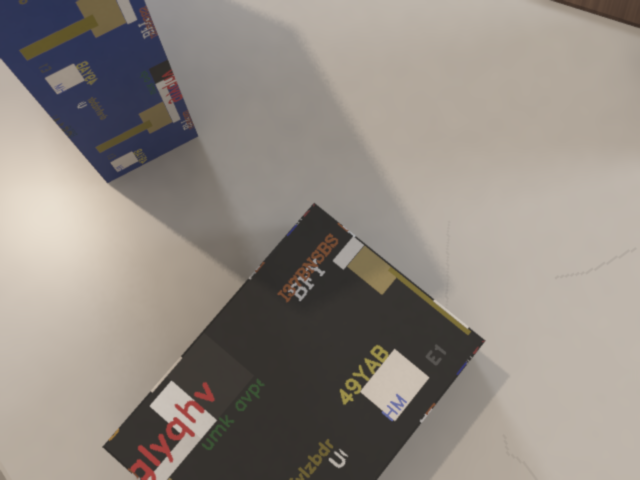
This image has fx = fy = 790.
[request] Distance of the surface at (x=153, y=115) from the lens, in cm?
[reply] 23.1
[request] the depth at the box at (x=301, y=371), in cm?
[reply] 22.0
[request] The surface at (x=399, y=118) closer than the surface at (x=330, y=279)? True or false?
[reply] false
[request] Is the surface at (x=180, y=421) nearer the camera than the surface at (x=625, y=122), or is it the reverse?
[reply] surface at (x=180, y=421)
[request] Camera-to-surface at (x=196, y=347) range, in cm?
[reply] 22.1
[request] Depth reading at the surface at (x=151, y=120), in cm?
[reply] 23.3
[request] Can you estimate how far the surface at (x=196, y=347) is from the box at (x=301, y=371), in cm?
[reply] 3.0
